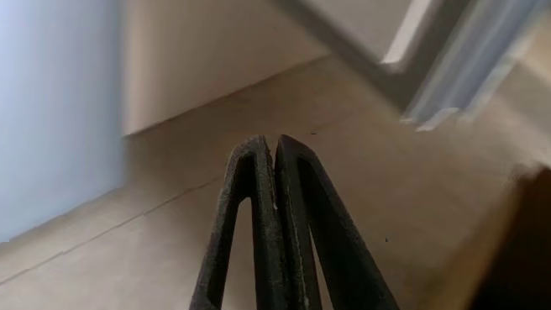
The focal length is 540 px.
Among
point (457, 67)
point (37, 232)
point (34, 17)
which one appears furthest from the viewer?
point (37, 232)

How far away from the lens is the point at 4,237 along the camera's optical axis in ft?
3.632

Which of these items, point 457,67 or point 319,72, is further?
point 319,72

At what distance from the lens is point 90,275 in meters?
1.153

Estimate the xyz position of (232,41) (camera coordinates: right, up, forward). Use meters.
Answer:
(-0.106, 0.268, 1.296)

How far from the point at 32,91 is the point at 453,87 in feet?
2.314

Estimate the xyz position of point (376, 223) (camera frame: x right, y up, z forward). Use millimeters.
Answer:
(254, -175, 1423)

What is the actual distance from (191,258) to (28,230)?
0.366 meters

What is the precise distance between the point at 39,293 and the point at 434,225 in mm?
984

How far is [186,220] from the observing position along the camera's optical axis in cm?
129.4

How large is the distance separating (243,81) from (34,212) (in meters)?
0.631

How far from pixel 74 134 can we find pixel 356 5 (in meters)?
0.740

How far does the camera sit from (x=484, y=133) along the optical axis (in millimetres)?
1726

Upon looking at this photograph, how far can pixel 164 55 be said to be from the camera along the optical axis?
1187 mm

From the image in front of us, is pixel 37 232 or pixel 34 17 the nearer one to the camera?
pixel 34 17

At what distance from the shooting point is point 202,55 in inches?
50.24

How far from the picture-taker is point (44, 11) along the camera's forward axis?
0.792 meters

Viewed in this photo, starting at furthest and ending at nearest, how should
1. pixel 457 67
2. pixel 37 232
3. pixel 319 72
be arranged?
pixel 319 72 > pixel 37 232 > pixel 457 67

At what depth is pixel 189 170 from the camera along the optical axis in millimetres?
1382

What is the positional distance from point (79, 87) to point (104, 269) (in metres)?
0.433

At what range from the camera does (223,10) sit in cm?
119.0

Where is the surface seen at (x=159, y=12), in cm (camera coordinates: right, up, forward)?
(-23.4, 28.4, 107.7)
